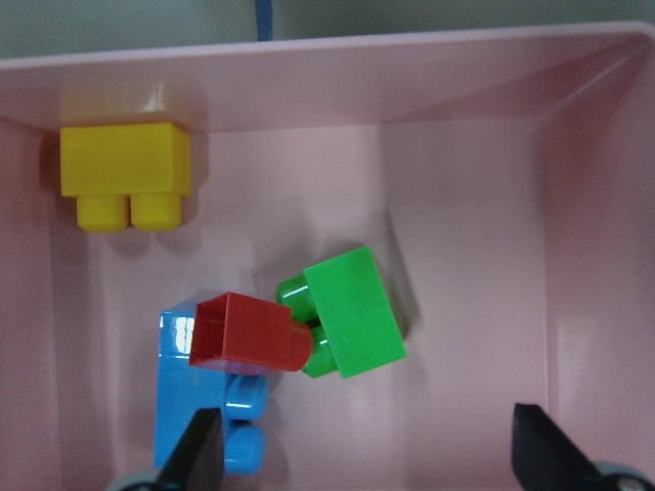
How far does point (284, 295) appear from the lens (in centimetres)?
25.9

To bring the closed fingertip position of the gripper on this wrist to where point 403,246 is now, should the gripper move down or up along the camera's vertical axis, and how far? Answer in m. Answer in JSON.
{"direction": "up", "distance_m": 0.058}

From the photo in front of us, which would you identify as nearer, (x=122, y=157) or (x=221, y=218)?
(x=122, y=157)

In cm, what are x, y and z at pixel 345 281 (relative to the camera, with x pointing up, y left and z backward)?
(-2.1, -0.6, -25.2)

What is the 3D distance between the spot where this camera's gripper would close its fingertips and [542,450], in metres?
0.06

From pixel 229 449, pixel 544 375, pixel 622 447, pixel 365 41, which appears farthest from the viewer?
pixel 544 375

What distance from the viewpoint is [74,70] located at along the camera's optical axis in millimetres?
196

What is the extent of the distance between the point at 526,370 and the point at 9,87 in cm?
30.6

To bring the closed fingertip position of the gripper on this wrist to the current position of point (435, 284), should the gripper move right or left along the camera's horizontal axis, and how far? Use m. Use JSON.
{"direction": "right", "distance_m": 0.050}

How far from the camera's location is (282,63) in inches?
7.78

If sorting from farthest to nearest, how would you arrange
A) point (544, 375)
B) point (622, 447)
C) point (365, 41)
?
point (544, 375) > point (622, 447) > point (365, 41)

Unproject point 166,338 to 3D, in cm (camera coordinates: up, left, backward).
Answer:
(-5.2, 9.1, -25.7)

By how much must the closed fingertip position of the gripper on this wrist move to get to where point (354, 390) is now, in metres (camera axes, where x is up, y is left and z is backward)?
(-0.030, -0.002, -0.127)

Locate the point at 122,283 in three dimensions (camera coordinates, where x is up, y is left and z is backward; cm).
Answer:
(-2.6, 13.0, -29.2)

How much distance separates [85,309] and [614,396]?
0.30 m

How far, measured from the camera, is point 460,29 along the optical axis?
11.06 inches

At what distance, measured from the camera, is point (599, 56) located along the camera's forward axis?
7.91 inches

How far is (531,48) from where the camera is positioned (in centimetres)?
19.2

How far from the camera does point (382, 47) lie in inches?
7.37

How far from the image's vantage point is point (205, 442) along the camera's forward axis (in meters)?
0.12

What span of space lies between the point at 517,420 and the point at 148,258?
0.23 m

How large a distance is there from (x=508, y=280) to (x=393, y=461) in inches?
5.09

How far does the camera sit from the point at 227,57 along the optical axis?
191 millimetres

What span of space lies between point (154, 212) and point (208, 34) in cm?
11.5

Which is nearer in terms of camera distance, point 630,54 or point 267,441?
point 630,54

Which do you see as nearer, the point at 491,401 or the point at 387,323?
the point at 387,323

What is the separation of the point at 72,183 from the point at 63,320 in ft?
0.29
